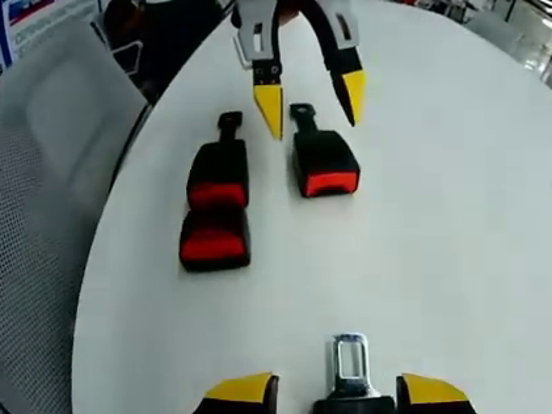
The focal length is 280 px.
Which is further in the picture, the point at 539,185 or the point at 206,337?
the point at 539,185

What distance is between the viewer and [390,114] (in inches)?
13.36

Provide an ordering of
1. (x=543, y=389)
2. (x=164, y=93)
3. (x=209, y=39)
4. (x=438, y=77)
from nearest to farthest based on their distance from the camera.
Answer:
1. (x=543, y=389)
2. (x=164, y=93)
3. (x=438, y=77)
4. (x=209, y=39)

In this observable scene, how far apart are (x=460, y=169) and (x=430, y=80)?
263 millimetres

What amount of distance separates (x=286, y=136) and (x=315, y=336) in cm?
21.4

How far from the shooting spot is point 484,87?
452 mm

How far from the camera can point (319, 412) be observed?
0.416 feet

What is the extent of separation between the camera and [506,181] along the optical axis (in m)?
0.264

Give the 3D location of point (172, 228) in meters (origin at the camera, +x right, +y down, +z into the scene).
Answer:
(-0.093, 0.017, 0.237)

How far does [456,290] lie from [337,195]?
0.444ft

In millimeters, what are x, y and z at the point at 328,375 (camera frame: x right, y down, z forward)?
(31, 110, 157)

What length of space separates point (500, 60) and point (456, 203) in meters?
0.922

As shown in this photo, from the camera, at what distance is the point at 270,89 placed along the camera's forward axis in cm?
21.6

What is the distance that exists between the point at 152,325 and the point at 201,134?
221 mm

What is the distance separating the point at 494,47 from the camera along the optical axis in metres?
0.812

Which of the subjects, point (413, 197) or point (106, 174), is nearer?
point (413, 197)

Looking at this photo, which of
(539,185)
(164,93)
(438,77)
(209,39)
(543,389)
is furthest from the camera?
(209,39)

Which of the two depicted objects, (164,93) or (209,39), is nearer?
(164,93)

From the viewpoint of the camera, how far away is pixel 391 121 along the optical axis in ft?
1.080

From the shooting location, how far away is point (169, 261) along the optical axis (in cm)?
21.7

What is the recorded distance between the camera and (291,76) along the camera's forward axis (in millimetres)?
412

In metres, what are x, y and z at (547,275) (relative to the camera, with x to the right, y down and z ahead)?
(0.280, 0.063, 0.181)

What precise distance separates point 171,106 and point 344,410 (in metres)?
0.409
